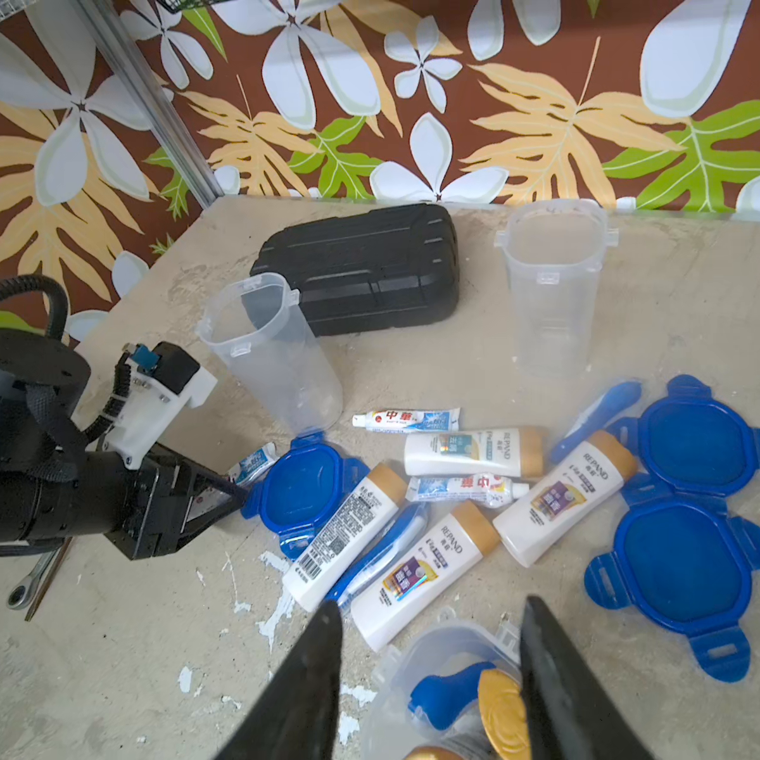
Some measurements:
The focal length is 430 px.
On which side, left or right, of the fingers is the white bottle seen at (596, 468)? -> right
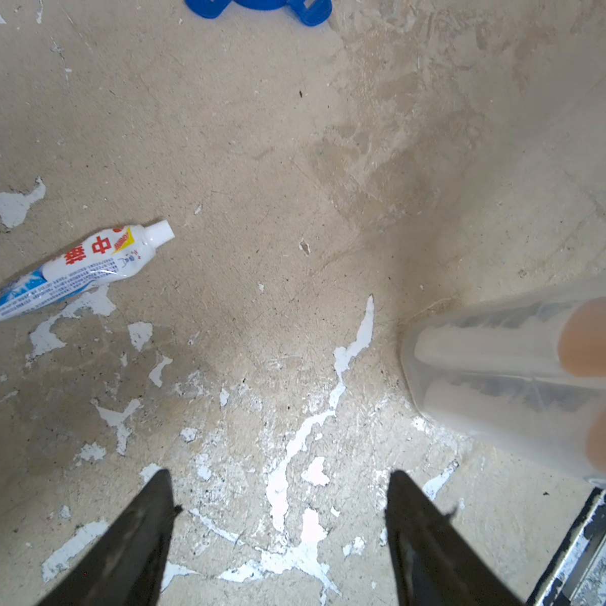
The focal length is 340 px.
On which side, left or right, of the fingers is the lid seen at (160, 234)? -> left
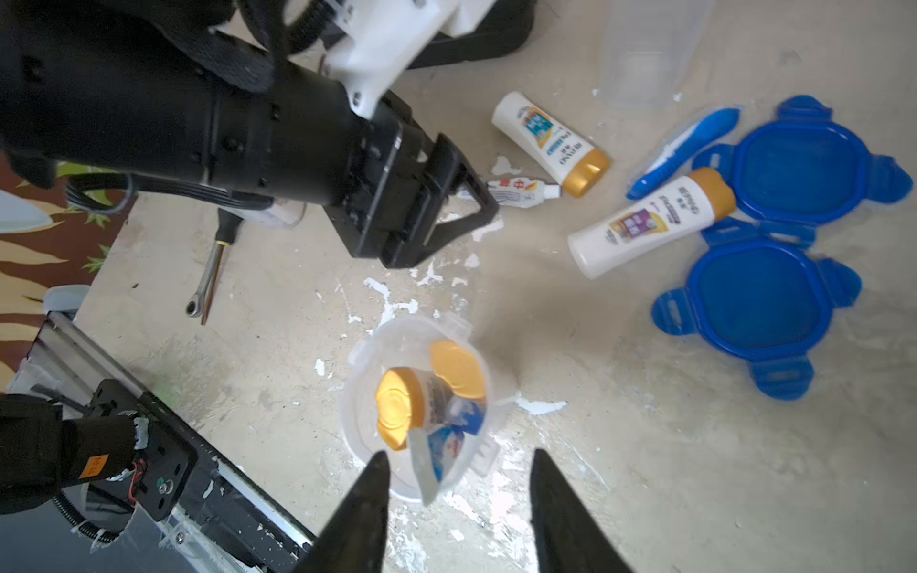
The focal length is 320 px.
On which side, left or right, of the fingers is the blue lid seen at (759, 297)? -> right
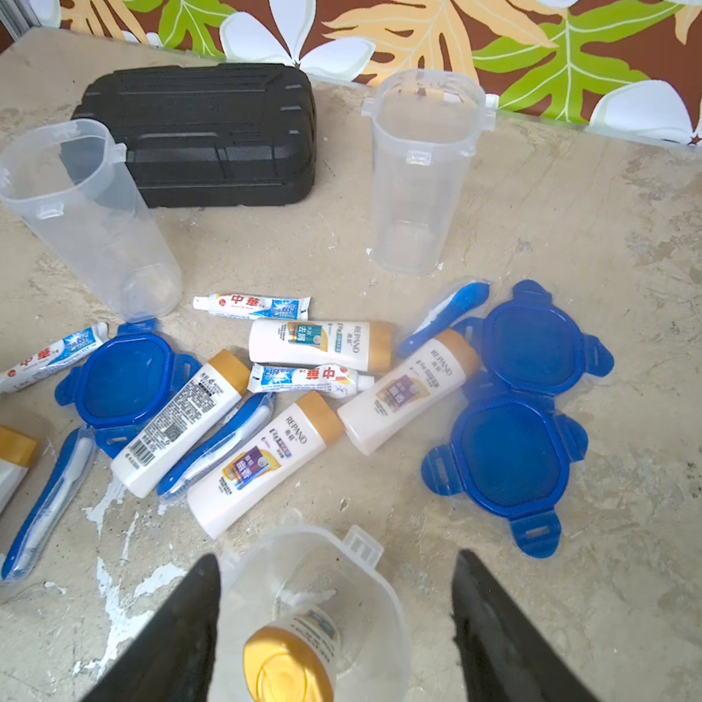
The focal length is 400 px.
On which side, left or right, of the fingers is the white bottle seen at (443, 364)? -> right
